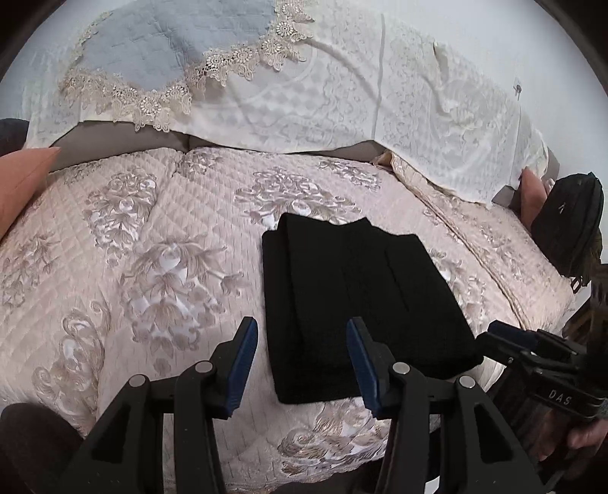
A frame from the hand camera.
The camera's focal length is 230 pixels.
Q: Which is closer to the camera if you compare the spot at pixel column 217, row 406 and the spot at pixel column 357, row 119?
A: the spot at pixel column 217, row 406
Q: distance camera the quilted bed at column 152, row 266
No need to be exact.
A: 0.23 m
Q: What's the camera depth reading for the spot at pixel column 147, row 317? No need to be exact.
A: 0.19 m
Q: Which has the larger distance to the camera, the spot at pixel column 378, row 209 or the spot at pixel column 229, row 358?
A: the spot at pixel column 378, row 209
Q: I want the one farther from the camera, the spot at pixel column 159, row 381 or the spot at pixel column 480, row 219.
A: the spot at pixel column 480, row 219
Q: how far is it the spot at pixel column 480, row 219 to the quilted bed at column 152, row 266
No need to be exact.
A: 0.80 m
